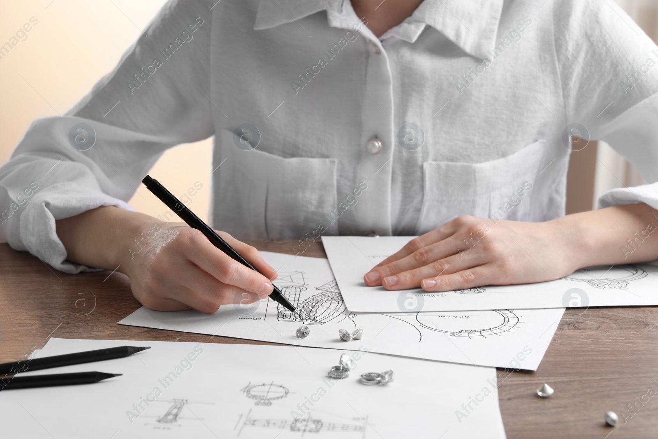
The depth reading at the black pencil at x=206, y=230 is 0.440 metres.
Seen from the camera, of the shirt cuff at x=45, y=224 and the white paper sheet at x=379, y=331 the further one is the shirt cuff.
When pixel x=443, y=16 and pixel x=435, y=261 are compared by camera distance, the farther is pixel x=443, y=16.
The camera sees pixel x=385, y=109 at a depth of 0.647 metres.
